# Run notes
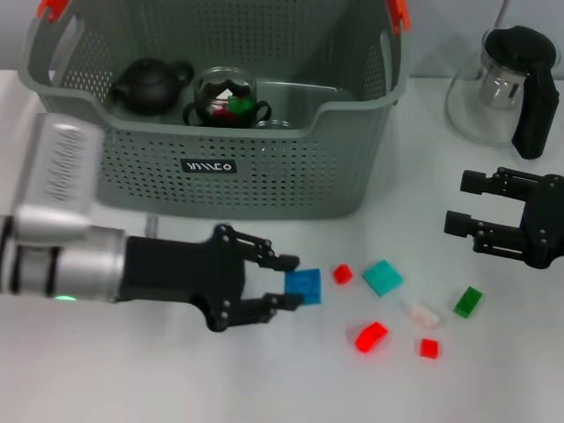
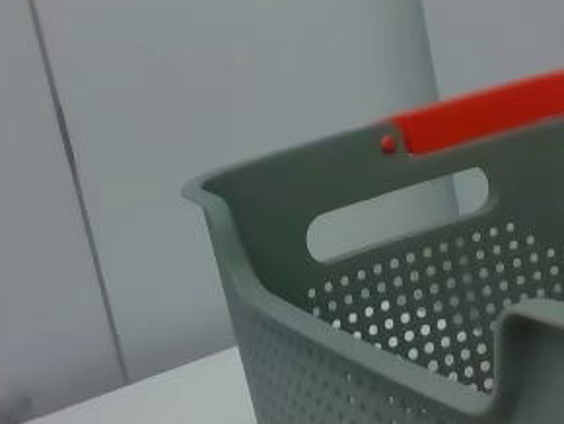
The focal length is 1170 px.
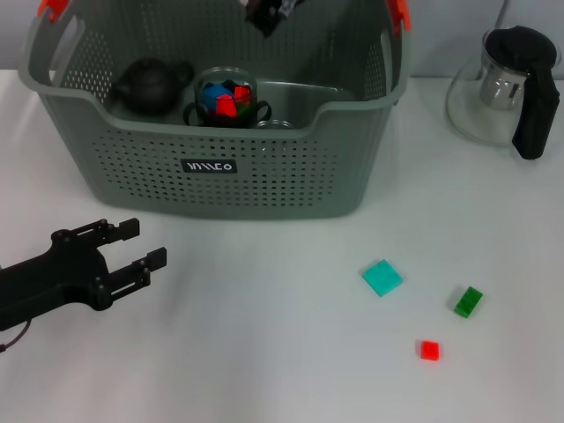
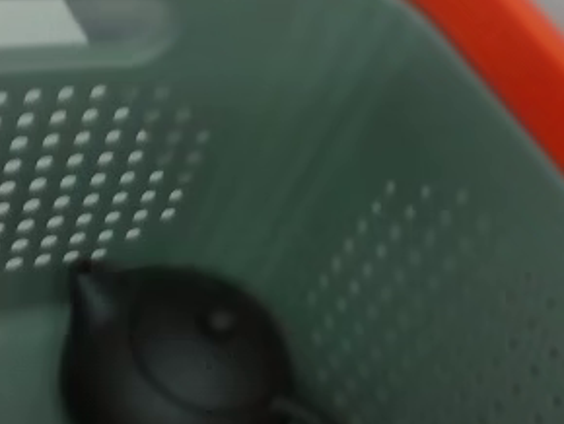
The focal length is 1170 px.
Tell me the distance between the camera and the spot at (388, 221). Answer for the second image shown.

988 millimetres

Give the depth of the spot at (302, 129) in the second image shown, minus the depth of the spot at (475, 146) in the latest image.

611 millimetres

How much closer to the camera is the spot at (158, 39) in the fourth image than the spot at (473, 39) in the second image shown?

538 millimetres

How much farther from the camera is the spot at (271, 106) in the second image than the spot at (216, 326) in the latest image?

550 millimetres

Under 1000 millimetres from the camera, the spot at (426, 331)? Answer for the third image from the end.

Yes

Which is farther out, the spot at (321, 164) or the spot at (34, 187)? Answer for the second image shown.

The spot at (34, 187)

